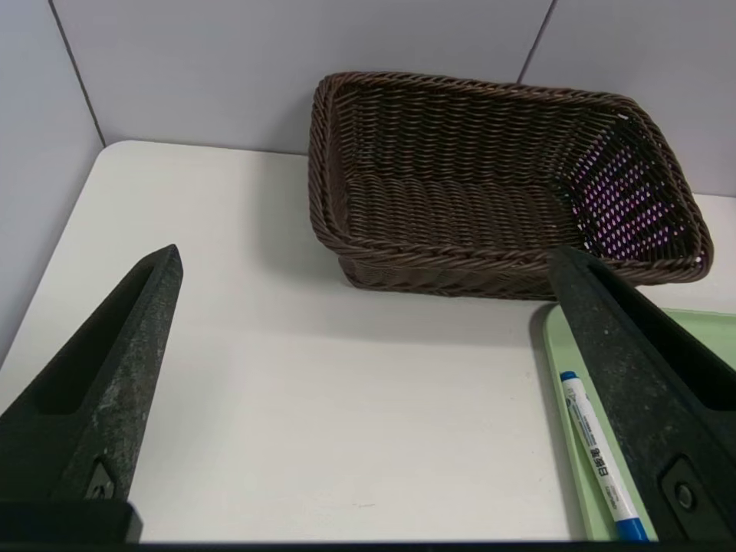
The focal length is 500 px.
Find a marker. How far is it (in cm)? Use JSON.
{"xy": [630, 530], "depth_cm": 32.1}
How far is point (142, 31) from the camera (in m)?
0.424
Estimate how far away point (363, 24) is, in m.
0.409
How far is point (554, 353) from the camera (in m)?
0.400
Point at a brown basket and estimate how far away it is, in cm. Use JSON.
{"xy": [474, 173], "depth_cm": 49.9}
